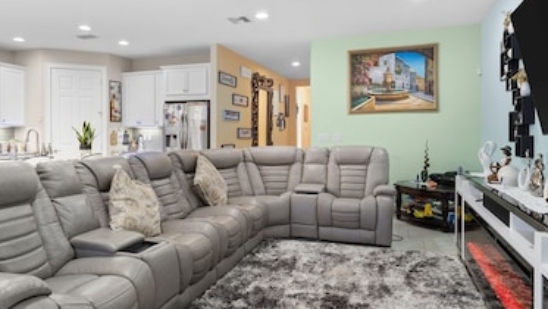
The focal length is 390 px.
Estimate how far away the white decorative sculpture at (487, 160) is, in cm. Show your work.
Edges: (492, 141), (485, 176)
Physical span ≈ 30.8 cm
Span in the image = √((492 - 485)² + (176 - 141)²) = 36 px
Depth = focal length × physical span / span in the image = 390 × 30.8 / 36 = 333.7 cm
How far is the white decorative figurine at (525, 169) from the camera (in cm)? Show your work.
Edges: (526, 154), (522, 189)
Physical span ≈ 24.0 cm
Span in the image = √((526 - 522)² + (189 - 154)²) = 35 px
Depth = focal length × physical span / span in the image = 390 × 24.0 / 35 = 267.4 cm
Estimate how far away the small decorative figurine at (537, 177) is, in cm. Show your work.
Edges: (540, 153), (535, 195)
Physical span ≈ 26.3 cm
Span in the image = √((540 - 535)² + (195 - 153)²) = 42 px
Depth = focal length × physical span / span in the image = 390 × 26.3 / 42 = 244.2 cm
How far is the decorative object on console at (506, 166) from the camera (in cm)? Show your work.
Edges: (509, 146), (505, 185)
Physical span ≈ 28.2 cm
Span in the image = √((509 - 505)² + (185 - 146)²) = 39 px
Depth = focal length × physical span / span in the image = 390 × 28.2 / 39 = 282.0 cm
